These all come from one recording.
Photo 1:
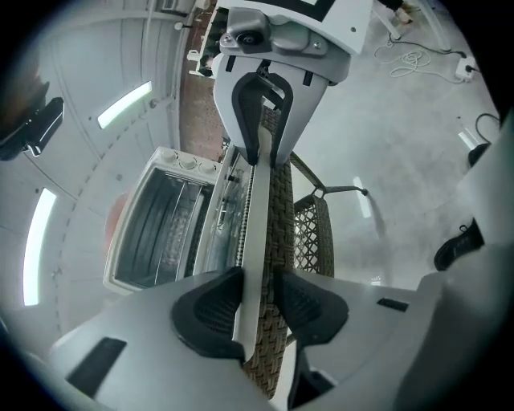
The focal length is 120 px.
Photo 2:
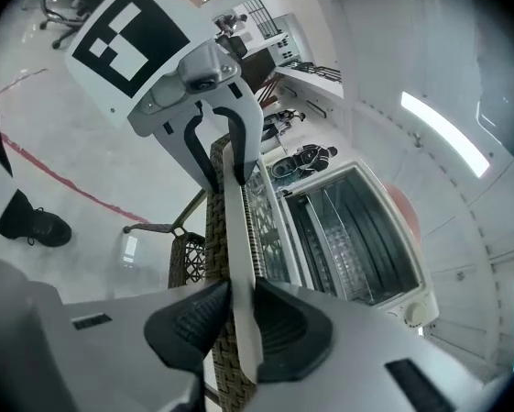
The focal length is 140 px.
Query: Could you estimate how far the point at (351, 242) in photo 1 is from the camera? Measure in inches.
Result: Roughly 22.2 in.
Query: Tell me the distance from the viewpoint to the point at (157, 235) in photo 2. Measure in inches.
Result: Roughly 26.3 in.
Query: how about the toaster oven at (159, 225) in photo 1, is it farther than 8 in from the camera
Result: Yes.
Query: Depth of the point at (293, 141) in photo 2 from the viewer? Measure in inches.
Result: Roughly 166.3 in.
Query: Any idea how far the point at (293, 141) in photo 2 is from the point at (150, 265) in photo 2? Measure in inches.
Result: Roughly 184.5 in.
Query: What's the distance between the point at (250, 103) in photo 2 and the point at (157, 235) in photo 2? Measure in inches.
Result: Roughly 32.9 in.
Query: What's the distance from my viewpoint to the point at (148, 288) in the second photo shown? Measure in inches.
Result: Roughly 19.3 in.
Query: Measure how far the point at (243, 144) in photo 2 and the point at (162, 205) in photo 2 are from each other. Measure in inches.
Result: Roughly 35.0 in.
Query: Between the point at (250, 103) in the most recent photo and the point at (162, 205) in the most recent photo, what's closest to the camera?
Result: The point at (250, 103) in the most recent photo.
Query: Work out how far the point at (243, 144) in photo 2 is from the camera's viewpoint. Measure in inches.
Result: Roughly 5.7 in.
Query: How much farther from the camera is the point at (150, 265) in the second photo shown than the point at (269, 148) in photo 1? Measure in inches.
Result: 15.8 in.
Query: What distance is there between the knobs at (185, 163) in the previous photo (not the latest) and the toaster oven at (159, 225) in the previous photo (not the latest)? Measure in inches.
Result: Roughly 10.9 in.
